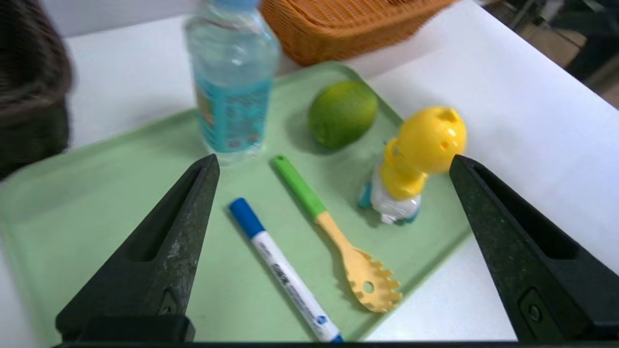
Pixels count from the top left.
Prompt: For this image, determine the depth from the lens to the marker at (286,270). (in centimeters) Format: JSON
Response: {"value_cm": 25.4}

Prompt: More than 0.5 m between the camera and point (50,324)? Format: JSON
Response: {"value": false}

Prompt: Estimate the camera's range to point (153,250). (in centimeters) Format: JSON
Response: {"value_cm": 7.9}

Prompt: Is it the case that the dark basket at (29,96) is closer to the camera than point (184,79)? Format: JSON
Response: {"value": true}

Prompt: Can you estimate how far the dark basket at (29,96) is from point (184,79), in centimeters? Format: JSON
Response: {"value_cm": 18.0}

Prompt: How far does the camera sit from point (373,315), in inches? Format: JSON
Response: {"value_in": 10.4}

